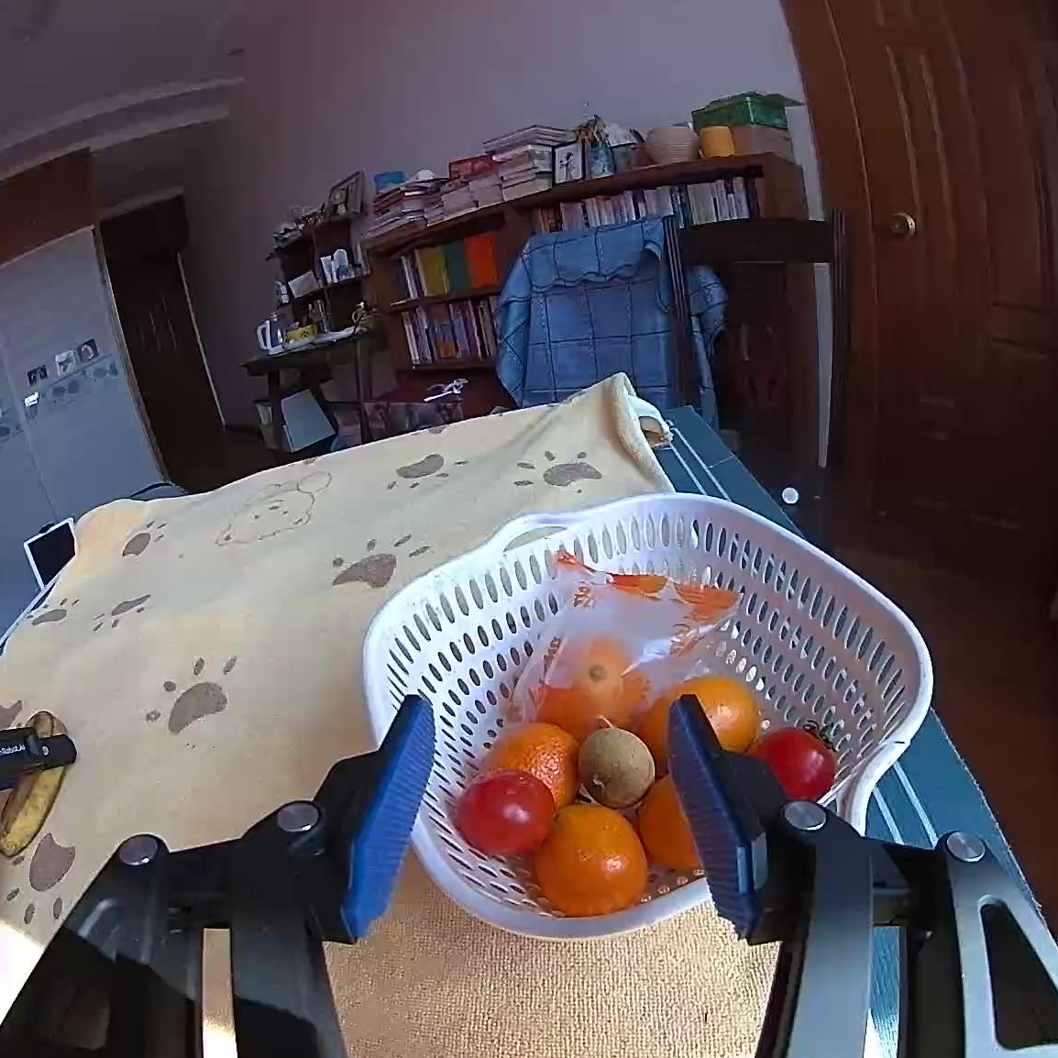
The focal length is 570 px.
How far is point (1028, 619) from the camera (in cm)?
106.1
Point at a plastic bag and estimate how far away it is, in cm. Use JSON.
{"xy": [621, 639], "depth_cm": 20.4}
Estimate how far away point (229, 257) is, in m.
3.341
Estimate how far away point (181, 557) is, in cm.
44.8
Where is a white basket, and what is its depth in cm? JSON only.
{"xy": [819, 644], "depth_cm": 19.6}
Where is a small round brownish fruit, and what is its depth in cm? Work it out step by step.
Location: (615, 763)
Edges: (578, 767), (654, 767)
Size in the image = 654 - 578 = 76 px
Actual size ~ 2.5 cm
Distance = focal length * actual size / size in the image = 570 * 2.5 / 76 = 18.8 cm
